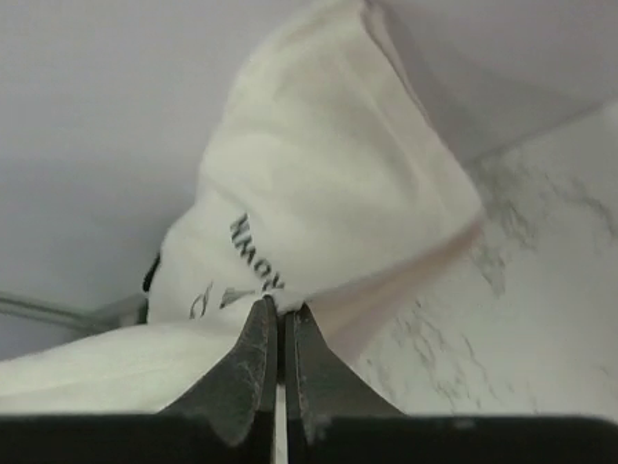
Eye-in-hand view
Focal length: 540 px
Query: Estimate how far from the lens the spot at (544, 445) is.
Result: 0.03 meters
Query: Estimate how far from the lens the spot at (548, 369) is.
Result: 0.43 meters
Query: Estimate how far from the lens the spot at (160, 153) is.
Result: 0.53 meters
